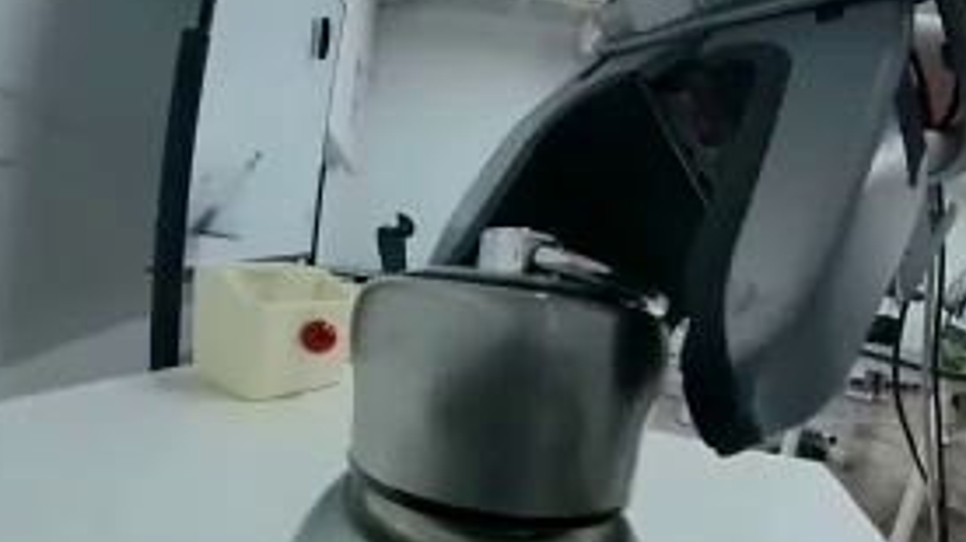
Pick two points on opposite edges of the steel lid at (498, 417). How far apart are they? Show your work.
True span ≈ 3.2 cm
Endpoints: (487, 524), (515, 274)
Apparent span = √((515 - 487)² + (524 - 274)²) = 252 px
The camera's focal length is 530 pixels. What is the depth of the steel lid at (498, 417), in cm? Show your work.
Distance = focal length × true span / apparent span = 530 × 3.2 / 252 = 6.7 cm
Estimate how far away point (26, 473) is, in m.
0.229
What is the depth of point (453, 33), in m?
4.331
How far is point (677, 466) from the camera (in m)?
0.409
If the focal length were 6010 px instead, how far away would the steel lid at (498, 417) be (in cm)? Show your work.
Distance = focal length × true span / apparent span = 6010 × 3.2 / 252 = 76.3 cm
